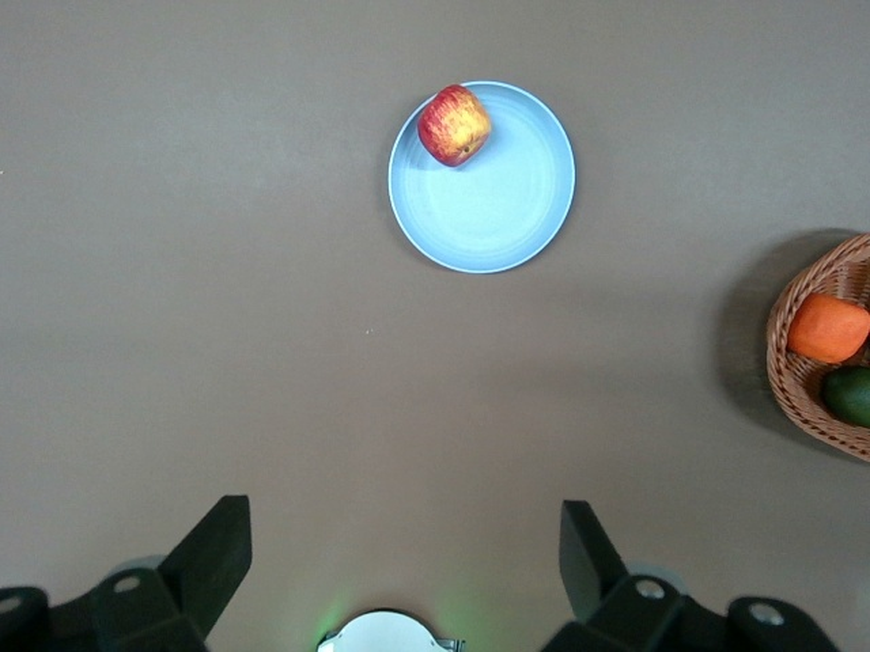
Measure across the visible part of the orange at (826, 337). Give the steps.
Physical size ≈ 6.8 cm
Endpoints: (819, 360), (840, 298)
Size in pixels = √((840 − 819)² + (360 − 298)²) = 65 px
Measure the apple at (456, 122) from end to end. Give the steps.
Physical size ≈ 6.9 cm
Endpoints: (428, 151), (479, 100)
Size in pixels = √((479 − 428)² + (151 − 100)²) = 72 px
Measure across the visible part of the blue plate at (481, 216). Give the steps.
Physical size ≈ 20.0 cm
Endpoints: (389, 177), (574, 177)
Size in pixels = 574 − 389 = 185 px
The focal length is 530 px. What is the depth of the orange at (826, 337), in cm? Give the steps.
Depth = focal length × physical size / size in pixels = 530 × 6.8 / 65 = 55.4 cm
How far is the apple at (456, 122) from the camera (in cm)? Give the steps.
Depth = focal length × physical size / size in pixels = 530 × 6.9 / 72 = 50.8 cm
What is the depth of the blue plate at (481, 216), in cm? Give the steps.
Depth = focal length × physical size / size in pixels = 530 × 20.0 / 185 = 57.3 cm
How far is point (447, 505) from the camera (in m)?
0.68
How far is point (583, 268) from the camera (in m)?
0.60
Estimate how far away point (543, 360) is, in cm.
63.1
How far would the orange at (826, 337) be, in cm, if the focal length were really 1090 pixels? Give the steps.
Depth = focal length × physical size / size in pixels = 1090 × 6.8 / 65 = 114.0 cm
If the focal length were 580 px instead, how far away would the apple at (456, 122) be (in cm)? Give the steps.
Depth = focal length × physical size / size in pixels = 580 × 6.9 / 72 = 55.6 cm
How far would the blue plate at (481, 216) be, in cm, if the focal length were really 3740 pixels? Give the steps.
Depth = focal length × physical size / size in pixels = 3740 × 20.0 / 185 = 404.3 cm
